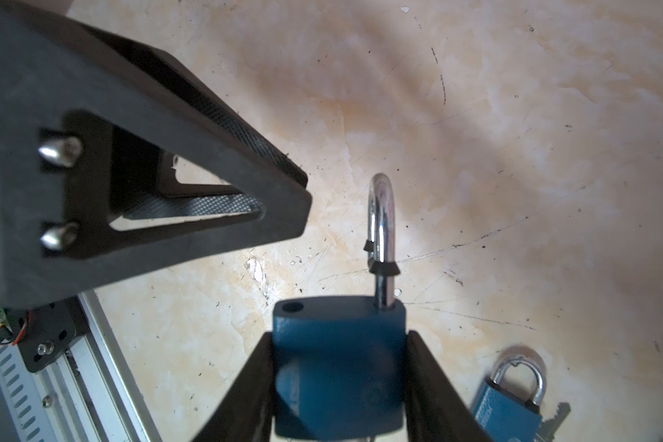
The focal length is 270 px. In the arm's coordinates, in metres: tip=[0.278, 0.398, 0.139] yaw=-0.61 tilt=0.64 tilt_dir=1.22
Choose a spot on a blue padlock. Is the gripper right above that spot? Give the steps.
Blue padlock: at (339, 377)
Spot straight below the gripper: (330, 350)
Offset right in the image ≈ 0.005 m
Offset up in the image ≈ -0.004 m
Image right, in the arm's axes = (cos(yaw), sin(yaw)) = (cos(-0.61), sin(-0.61)) = (0.820, -0.573)
Image up, in the arm's axes = (-sin(yaw), cos(yaw)) = (0.573, 0.820)
Move = offset right * image right + offset up * image up = 0.005 * (0.820, -0.573) + (-0.004) * (0.573, 0.820) = (0.002, -0.006) m
Target = tip + move = (0.278, 0.398) + (0.002, -0.006) = (0.280, 0.392) m
Length of the move = sqrt(0.002^2 + (-0.006)^2) = 0.006 m
Lined up (within 0.02 m)? 0.006 < 0.02, so yes
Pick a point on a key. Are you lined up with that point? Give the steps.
Key: at (559, 418)
Spot straight below the gripper: (330, 350)
Offset right in the image ≈ 0.136 m
Offset up in the image ≈ -0.079 m
Image right, in the arm's axes = (cos(yaw), sin(yaw)) = (cos(-0.61), sin(-0.61)) = (0.820, -0.573)
Image up, in the arm's axes = (-sin(yaw), cos(yaw)) = (0.573, 0.820)
Move = offset right * image right + offset up * image up = 0.136 * (0.820, -0.573) + (-0.079) * (0.573, 0.820) = (0.066, -0.143) m
Target = tip + move = (0.278, 0.398) + (0.066, -0.143) = (0.344, 0.255) m
Length of the move = sqrt(0.066^2 + (-0.143)^2) = 0.157 m
Lined up (within 0.02 m)? 0.157 >= 0.02, so no
